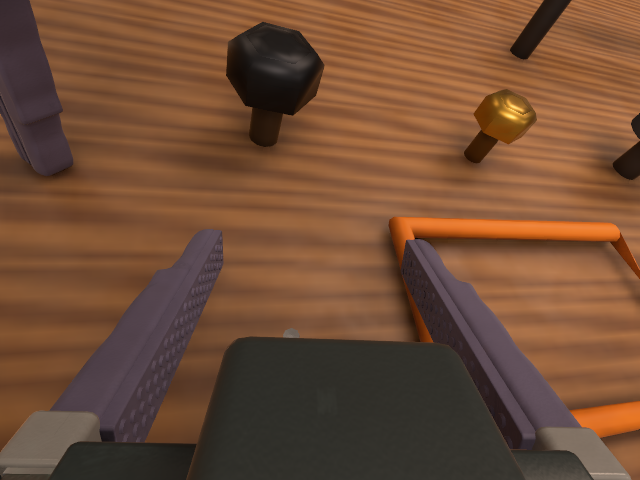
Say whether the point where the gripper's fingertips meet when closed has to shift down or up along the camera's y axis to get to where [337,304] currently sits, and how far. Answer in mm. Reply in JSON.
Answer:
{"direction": "down", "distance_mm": 30}

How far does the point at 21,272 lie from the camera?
17.0 cm

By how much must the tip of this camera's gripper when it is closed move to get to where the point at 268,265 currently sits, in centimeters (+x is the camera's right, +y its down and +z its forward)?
(-2.5, 0.9, 3.6)

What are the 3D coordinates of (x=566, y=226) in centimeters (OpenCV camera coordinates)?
(17.5, -1.0, 26.5)

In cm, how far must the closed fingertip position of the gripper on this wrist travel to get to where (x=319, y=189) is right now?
8.5

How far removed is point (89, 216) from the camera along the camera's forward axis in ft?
0.634

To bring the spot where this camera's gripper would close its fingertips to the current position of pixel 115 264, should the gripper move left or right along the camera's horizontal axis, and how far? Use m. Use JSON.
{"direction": "left", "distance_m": 0.097}

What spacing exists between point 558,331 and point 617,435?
58 millimetres

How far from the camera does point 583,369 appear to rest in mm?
220

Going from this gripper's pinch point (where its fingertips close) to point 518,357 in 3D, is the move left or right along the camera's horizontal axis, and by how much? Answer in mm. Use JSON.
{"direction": "right", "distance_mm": 54}

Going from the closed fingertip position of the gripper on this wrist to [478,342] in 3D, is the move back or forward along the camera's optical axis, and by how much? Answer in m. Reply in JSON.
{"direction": "back", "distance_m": 0.066}

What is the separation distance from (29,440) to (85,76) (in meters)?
0.252

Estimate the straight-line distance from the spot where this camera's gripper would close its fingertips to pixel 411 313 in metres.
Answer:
0.078

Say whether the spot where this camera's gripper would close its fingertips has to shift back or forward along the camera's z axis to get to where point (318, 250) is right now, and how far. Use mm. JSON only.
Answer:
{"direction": "forward", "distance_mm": 49}

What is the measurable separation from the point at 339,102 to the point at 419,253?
0.618 feet

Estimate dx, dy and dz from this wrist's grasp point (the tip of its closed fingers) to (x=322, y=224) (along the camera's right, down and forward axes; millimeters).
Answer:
(4, -15, 60)

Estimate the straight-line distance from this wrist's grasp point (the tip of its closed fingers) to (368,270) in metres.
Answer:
0.061

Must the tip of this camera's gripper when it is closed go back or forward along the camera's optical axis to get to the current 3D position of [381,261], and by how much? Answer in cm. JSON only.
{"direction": "forward", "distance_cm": 5.7}

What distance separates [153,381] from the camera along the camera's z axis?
91 mm

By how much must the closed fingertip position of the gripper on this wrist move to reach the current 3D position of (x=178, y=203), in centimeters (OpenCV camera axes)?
(-7.7, -2.6, 4.3)
